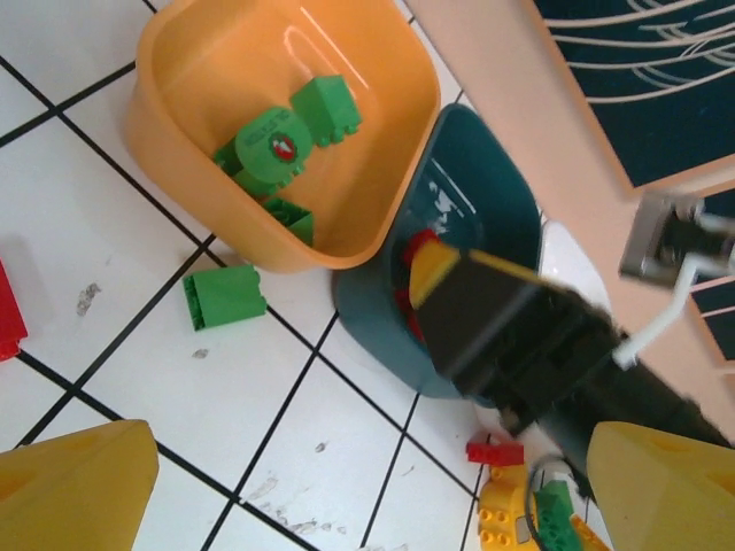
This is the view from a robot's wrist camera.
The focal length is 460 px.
Can you tell how much farther the camera is from the surface at (538, 57) than from the surface at (238, 458)? -> 9.6 in.
Distance of the teal tray seen at (482, 194) from the lens? -> 18.2 in.
Estimate the distance between the camera and the surface at (453, 405). -> 15.4 in.
The surface at (395, 57) — depth? -> 14.8 in.
what is the distance from camera to the surface at (544, 210) minus the distance to the surface at (79, 245) -> 15.8 in.
Give me the depth of the surface at (534, 361). -> 7.4 in.
